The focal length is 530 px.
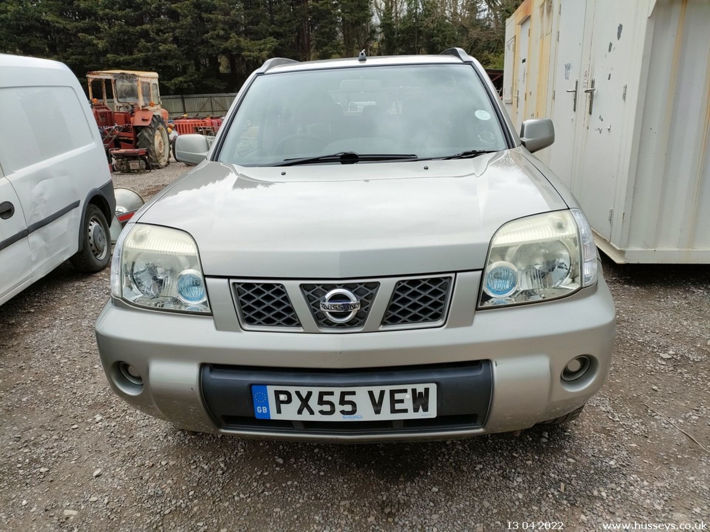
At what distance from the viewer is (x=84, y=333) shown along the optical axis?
3.49 meters

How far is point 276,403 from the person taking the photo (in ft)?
5.31

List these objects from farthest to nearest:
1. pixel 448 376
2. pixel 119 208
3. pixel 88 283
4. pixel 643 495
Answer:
pixel 119 208 > pixel 88 283 > pixel 643 495 > pixel 448 376

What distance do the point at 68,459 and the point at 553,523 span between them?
1.91 metres

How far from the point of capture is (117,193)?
19.1 feet

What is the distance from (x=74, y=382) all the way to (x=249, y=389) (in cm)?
175

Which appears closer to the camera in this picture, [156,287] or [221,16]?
[156,287]

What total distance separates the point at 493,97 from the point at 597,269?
51.0 inches

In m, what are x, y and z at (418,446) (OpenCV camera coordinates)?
(0.26, 0.74, 2.16)

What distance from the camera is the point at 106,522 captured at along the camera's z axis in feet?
6.10

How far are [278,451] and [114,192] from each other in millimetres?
3878

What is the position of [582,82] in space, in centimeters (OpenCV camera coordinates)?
(195, -158, 456)

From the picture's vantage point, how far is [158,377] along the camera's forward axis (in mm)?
1655

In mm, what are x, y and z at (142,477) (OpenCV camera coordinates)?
(-831, 828, 2070)

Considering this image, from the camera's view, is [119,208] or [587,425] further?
[119,208]

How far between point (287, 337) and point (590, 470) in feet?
4.18

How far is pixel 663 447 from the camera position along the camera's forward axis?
2102mm

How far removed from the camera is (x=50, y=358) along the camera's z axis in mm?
3170

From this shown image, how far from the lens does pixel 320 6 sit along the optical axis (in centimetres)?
3047

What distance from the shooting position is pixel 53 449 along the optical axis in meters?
2.29

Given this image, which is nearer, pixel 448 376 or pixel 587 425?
pixel 448 376

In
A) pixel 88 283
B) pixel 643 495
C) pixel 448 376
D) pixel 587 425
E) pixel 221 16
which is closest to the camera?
pixel 448 376

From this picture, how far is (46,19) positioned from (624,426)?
34.0 metres
